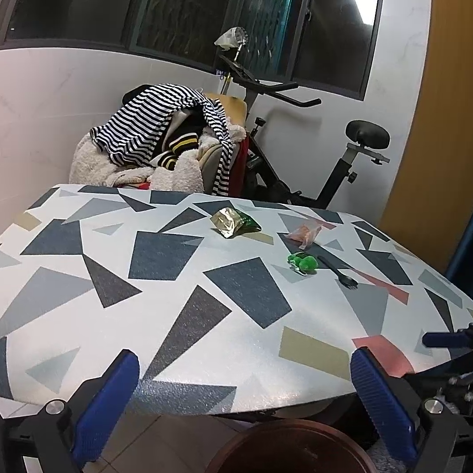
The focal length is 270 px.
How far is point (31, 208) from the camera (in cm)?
44.1
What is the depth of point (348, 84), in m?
1.179
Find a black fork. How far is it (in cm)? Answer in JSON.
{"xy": [338, 273], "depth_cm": 44.7}
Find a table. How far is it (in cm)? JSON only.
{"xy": [200, 324], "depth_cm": 29.0}
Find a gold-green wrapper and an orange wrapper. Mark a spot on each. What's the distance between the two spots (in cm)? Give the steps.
Gold-green wrapper: pixel (231, 221), depth: about 49.5 cm
Orange wrapper: pixel (305, 232), depth: about 52.3 cm
Gap across the image: about 14.4 cm
Depth gap = 52.3 - 49.5 = 2.8 cm
Distance = sqrt(gap across the image^2 + depth gap^2) = sqrt(14.4^2 + 2.8^2) = 14.7 cm
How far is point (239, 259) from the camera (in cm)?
42.9
